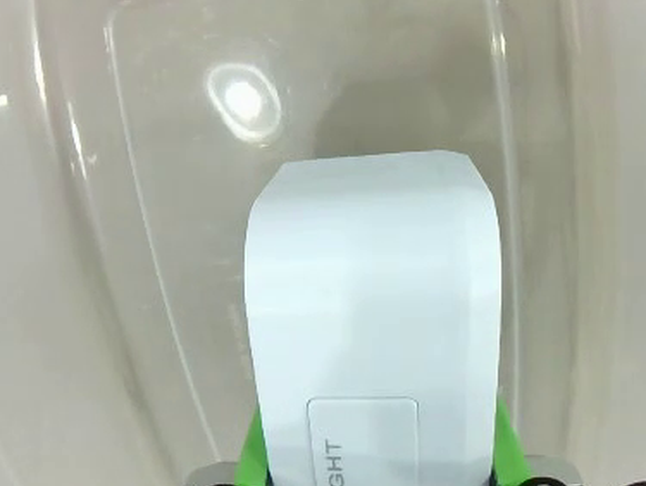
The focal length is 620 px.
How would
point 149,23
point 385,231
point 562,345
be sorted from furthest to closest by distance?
1. point 562,345
2. point 149,23
3. point 385,231

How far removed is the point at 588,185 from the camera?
0.179 m

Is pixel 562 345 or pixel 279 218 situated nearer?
pixel 279 218

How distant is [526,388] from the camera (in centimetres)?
21.1

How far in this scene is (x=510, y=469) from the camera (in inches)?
4.35

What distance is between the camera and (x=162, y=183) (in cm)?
19.4

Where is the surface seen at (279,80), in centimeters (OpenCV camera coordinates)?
(-1.3, -4.7, 17.8)

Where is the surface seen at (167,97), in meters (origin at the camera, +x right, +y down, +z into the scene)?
(-0.047, -0.044, 0.183)

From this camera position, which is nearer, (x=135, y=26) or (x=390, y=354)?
(x=390, y=354)

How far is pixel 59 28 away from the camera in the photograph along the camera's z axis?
17.7 cm

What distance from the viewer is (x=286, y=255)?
10.5cm

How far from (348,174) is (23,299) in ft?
0.505

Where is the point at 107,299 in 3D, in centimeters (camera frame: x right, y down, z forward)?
(-7.6, 1.9, 21.2)

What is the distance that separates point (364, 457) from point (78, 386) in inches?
6.19

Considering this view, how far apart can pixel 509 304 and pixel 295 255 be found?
0.382 ft

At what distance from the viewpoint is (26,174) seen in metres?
0.196

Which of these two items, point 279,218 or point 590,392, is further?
point 590,392

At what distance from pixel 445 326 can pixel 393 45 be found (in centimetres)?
9.8

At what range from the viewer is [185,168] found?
19.2 centimetres

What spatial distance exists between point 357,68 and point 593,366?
0.127 metres

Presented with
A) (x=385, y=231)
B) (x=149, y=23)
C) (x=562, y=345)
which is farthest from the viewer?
(x=562, y=345)

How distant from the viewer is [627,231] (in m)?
0.176

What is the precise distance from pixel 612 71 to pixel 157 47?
132mm
